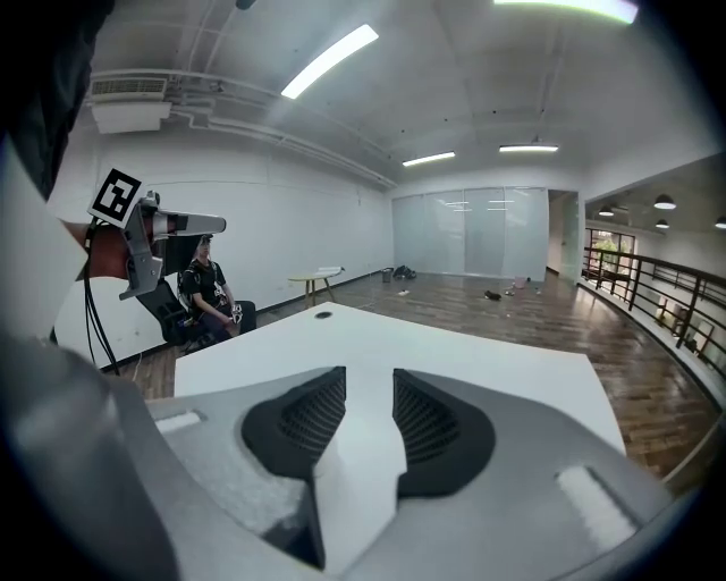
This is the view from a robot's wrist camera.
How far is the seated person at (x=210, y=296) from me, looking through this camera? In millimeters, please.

Somewhere near 1246 mm.

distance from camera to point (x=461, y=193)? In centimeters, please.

Point (x=461, y=193) sits about 360.8 cm away.

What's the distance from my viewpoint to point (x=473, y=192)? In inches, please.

Around 135.4 in.

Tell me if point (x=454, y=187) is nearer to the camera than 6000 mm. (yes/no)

Yes

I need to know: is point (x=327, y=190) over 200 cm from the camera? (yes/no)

Yes

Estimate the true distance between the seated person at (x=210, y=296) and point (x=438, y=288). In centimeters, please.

Around 337.0 cm.

